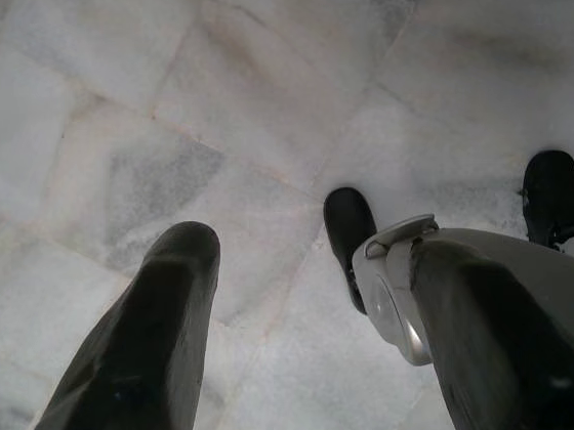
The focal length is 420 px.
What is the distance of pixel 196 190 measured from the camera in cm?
65.4

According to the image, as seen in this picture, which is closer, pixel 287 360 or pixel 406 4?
pixel 406 4

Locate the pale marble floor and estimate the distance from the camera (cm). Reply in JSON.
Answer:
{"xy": [152, 112], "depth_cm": 64.4}

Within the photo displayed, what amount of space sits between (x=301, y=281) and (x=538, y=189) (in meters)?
0.366

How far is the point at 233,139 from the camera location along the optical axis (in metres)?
0.641

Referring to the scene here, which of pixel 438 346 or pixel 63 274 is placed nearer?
pixel 438 346

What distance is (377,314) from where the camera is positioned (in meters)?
0.345

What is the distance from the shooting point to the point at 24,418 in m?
0.728

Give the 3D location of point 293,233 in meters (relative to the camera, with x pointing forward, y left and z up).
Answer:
(0.652, -0.009, -0.029)

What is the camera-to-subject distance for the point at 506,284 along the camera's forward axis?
7.5cm

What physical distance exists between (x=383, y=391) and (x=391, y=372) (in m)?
0.034

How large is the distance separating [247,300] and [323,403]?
0.672ft

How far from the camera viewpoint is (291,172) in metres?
0.641

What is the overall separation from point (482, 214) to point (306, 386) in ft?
1.240

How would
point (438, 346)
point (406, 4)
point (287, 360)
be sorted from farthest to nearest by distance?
point (287, 360) > point (406, 4) > point (438, 346)

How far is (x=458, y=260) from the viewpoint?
85 millimetres

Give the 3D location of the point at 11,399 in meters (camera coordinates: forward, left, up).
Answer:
(0.725, 0.476, -0.320)

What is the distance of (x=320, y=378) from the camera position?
0.676 metres
